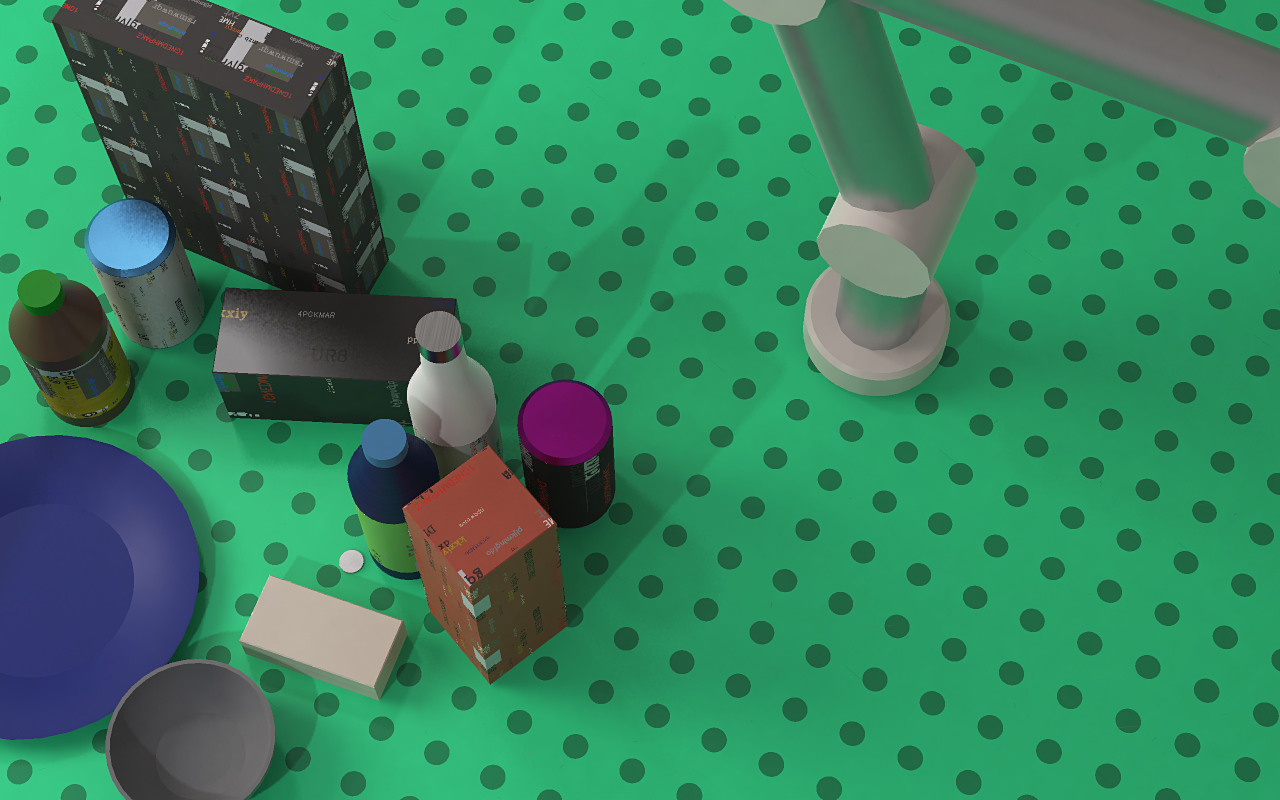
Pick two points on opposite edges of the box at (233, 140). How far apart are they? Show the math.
True size ≈ 22.6 cm
Endpoints: (76, 78), (374, 196)
Apparent size = √((374 − 76)² + (196 − 78)²) = 321 px
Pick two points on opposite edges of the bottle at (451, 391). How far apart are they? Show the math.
True size ≈ 5.8 cm
Endpoints: (408, 401), (491, 382)
Apparent size = √((491 − 408)² + (401 − 382)²) = 85 px
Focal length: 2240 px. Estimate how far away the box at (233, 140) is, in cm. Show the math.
Depth = focal length × true size / apparent size = 2240 × 22.6 / 321 = 157.7 cm
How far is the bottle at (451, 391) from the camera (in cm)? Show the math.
Depth = focal length × true size / apparent size = 2240 × 5.8 / 85 = 152.8 cm
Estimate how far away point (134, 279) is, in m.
1.61
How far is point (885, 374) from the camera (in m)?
1.66
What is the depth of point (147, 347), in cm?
171.1
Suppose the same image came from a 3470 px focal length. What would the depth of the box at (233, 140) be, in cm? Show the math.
Depth = focal length × true size / apparent size = 3470 × 22.6 / 321 = 244.3 cm
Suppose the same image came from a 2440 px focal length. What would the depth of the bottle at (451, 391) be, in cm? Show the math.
Depth = focal length × true size / apparent size = 2440 × 5.8 / 85 = 166.5 cm
